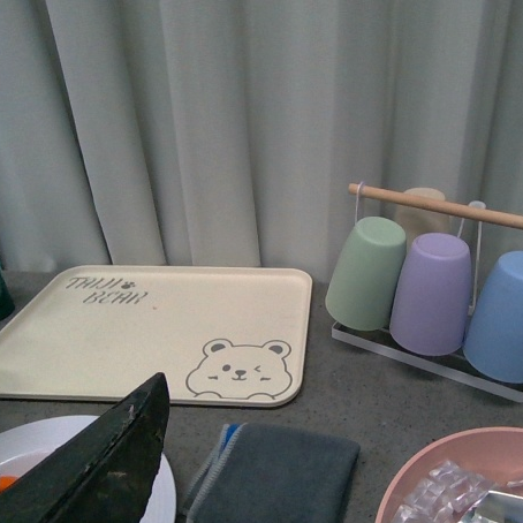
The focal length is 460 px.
**Question:** The cup rack at pixel [452, 368] left of the hand? Return a boolean.
**Answer:** false

**Question:** If the robot's other arm moved the pale green cup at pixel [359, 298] into line with this gripper, toward which side of the image would it move it?
**Answer:** left

**Question:** Which way do you shift the gripper sideways to narrow the gap between it and the plate at pixel [16, 449]?
**Answer:** left

**Question:** Vertically in the image, from the cup rack at pixel [452, 368] to the plate at pixel [16, 449]: up or down?
**Answer:** down

**Question:** On screen, must the plate at pixel [16, 449] move down or up to reach the pale green cup?
**Answer:** up

